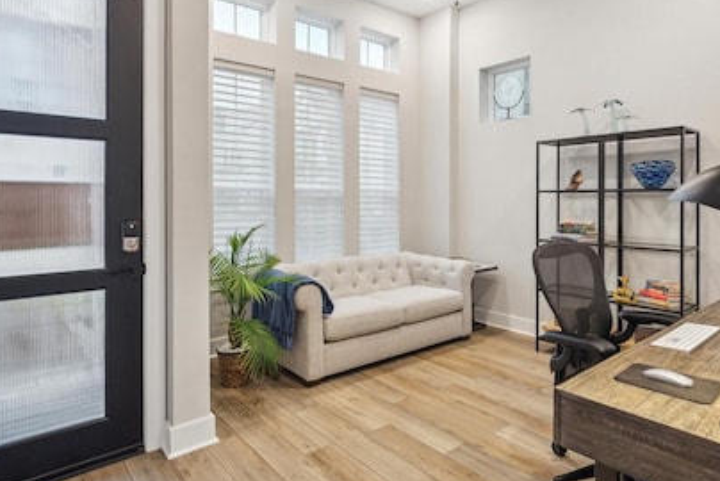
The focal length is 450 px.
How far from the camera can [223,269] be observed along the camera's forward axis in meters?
3.31

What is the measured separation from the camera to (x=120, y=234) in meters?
2.29

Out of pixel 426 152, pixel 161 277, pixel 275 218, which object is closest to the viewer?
pixel 161 277

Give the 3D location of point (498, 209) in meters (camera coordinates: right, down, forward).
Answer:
(1.42, -0.35, 4.72)

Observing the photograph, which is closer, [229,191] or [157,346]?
[157,346]

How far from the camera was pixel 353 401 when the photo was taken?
314cm

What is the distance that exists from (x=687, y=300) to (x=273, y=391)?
3149 mm

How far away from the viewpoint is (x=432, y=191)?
519 cm

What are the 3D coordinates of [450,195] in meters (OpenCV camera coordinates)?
(0.98, -0.53, 4.99)

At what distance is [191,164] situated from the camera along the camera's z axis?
93.4 inches

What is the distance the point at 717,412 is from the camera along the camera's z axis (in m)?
1.24

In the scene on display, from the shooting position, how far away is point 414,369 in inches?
146

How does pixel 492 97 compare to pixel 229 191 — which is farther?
pixel 492 97

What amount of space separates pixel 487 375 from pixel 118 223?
278 cm

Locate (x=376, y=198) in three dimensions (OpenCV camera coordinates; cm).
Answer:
(18, -49, 499)

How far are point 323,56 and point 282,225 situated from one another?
1.75 m

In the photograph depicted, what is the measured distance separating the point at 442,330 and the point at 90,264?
2930 mm

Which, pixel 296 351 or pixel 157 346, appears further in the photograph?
pixel 296 351

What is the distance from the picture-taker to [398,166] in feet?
16.9

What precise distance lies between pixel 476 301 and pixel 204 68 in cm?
373

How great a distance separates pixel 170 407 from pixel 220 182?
200 cm

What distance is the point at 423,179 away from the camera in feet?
17.4

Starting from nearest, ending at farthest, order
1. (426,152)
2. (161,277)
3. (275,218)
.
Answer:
(161,277) → (275,218) → (426,152)
